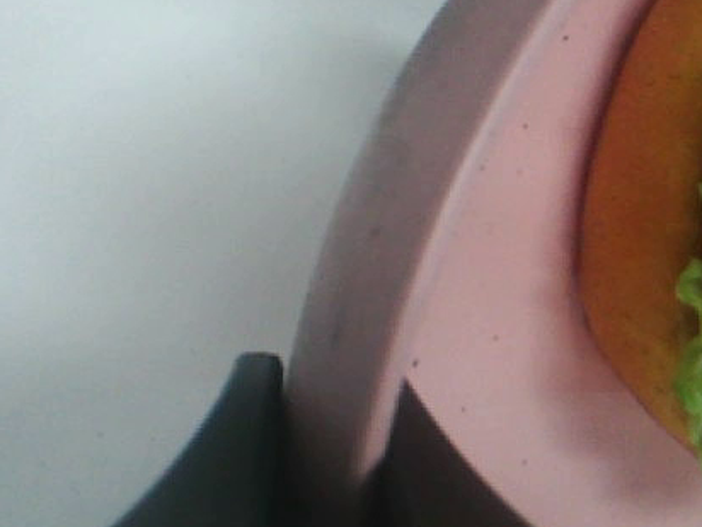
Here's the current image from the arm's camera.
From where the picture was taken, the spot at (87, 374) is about 230 millimetres away.
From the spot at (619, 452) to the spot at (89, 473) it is 143 millimetres.
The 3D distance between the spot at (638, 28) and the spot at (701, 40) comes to 12 millimetres.
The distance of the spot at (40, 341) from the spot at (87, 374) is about 17 millimetres.
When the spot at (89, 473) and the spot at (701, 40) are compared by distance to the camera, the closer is the spot at (701, 40).
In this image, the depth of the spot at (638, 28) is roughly 145 millimetres.
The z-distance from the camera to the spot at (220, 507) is 78 millimetres.
